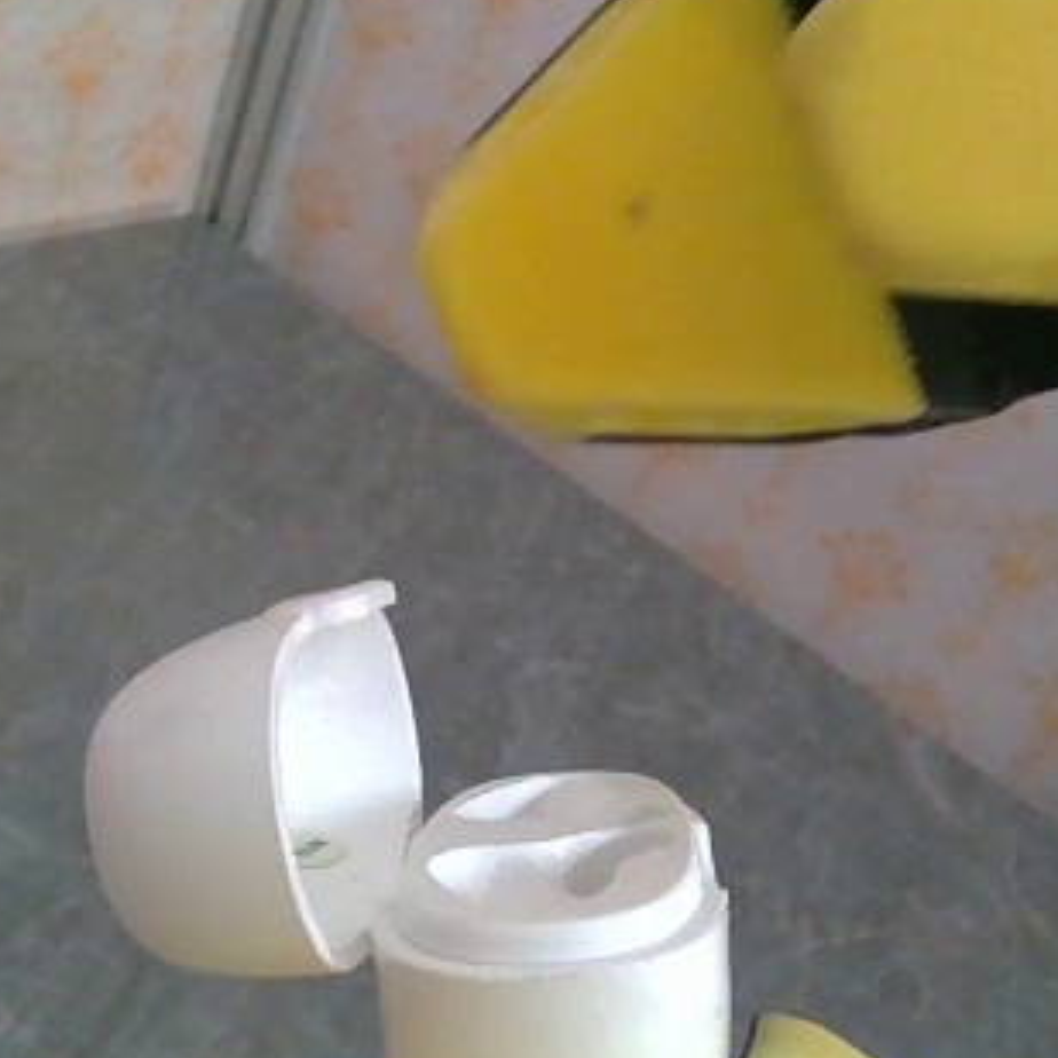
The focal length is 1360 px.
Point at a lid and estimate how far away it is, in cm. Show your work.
Location: (255, 764)
Opposite edges: (229, 631), (282, 974)
Span in pixels = sqrt((282 - 229)^2 + (974 - 631)^2) = 347 px
Actual span ≈ 2.0 cm
Depth = focal length * actual span / span in pixels = 1360 * 2.0 / 347 = 7.8 cm
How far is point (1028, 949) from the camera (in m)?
0.640
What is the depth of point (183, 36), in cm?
79.6
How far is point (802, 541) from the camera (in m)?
0.804
